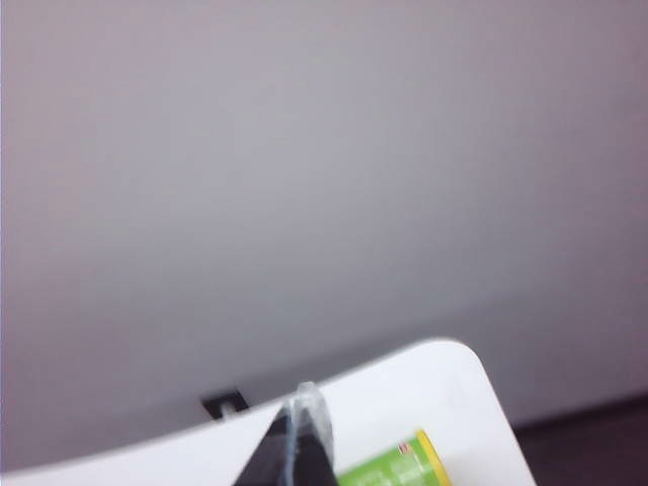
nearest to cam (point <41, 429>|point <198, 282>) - point <198, 282>
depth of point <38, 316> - 89.7 centimetres
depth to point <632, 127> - 70.7 centimetres
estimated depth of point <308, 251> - 83.3 centimetres
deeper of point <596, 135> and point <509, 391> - point <509, 391>
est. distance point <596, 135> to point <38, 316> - 104.0 centimetres
